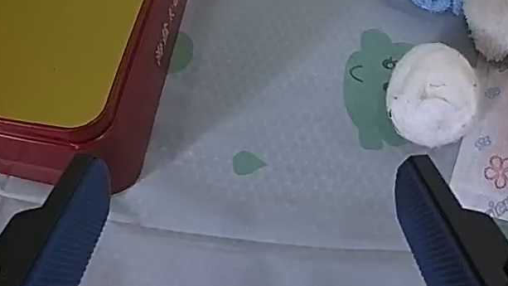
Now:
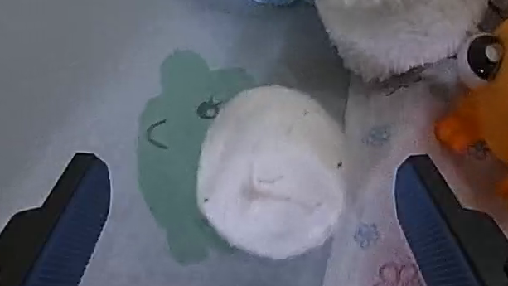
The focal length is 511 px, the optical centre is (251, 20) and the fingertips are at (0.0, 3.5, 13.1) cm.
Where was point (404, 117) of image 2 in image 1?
out of view
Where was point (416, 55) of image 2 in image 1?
out of view
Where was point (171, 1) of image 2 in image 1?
[368, 0]
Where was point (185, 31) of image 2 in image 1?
[377, 19]
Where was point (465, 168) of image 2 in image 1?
out of view
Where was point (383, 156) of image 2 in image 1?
[495, 103]
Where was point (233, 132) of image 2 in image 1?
[415, 61]
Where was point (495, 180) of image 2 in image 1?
out of view
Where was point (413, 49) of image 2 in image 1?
out of view
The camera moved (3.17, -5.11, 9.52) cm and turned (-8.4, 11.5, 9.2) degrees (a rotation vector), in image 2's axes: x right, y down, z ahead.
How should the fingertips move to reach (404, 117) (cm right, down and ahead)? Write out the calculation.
In image 1: out of view, so can't triangulate
Estimated depth ≈ 15.4 cm
Right of the camera ≈ 4.8 cm
Down from the camera ≈ 3.0 cm
Offset = (right, down, depth) − fingertips = (4.8, 3.0, 15.4) − (0.0, 3.5, 13.1) = (4.8, -0.5, 2.3) cm
Between the fingers? no
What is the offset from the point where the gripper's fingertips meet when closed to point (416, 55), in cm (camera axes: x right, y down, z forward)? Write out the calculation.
In image 1: out of view, so can't triangulate
Estimated depth ≈ 14.6 cm
Right of the camera ≈ 4.9 cm
Down from the camera ≈ 1.0 cm
Offset = (right, down, depth) − fingertips = (4.9, 1.0, 14.6) − (0.0, 3.5, 13.1) = (4.9, -2.5, 1.5) cm
Between the fingers? no
